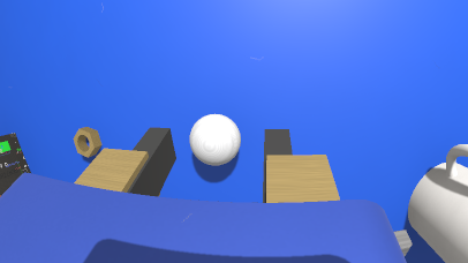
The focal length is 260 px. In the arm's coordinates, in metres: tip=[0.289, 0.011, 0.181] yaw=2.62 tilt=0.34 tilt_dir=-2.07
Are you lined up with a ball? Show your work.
Ball: pixel (214, 140)
Where the gripper would land: (243, 114)
Error right in the image ≈ -0.015 m
Error up in the image ≈ -0.013 m
Image right, in the arm's axes = (cos(yaw), sin(yaw)) = (cos(2.62), sin(2.62)) = (-0.867, 0.498)
Image up, in the arm's axes = (-sin(yaw), cos(yaw)) = (-0.498, -0.867)
Move = error right · image right + error up · image up = -0.015 · (-0.867, 0.498) + (-0.013) · (-0.498, -0.867) = (0.019, 0.004) m
Target = tip + move = (0.289, 0.011) + (0.019, 0.004) = (0.308, 0.015) m
Length of the move = √(0.019² + 0.004²) = 0.019 m
Lined up (within 0.02 m)? 0.019 < 0.02, so yes
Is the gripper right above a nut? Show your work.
Nut: pixel (83, 144)
Where the gripper would land: (243, 114)
Error right in the image ≈ -0.166 m
Error up in the image ≈ -0.033 m
Image right, in the arm's axes = (cos(yaw), sin(yaw)) = (cos(2.62), sin(2.62)) = (-0.867, 0.498)
Image up, in the arm's axes = (-sin(yaw), cos(yaw)) = (-0.498, -0.867)
Move = error right · image right + error up · image up = -0.166 · (-0.867, 0.498) + (-0.033) · (-0.498, -0.867) = (0.160, -0.054) m
Target = tip + move = (0.289, 0.011) + (0.160, -0.054) = (0.449, -0.043) m
Length of the move = √(0.160² + (-0.054)²) = 0.169 m
Lined up (within 0.02 m)? 0.169 ≥ 0.02, so no
